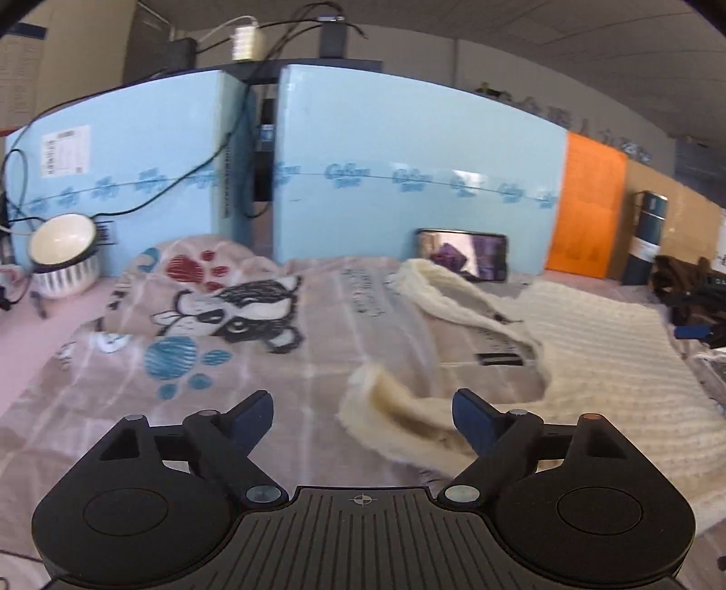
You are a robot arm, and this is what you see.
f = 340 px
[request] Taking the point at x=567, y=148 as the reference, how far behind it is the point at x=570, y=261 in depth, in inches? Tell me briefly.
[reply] About 3.7 inches.
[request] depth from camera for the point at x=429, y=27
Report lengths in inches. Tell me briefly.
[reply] About 108.3 inches.
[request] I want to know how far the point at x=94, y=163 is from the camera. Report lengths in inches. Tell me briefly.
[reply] Looks like 12.8 inches.
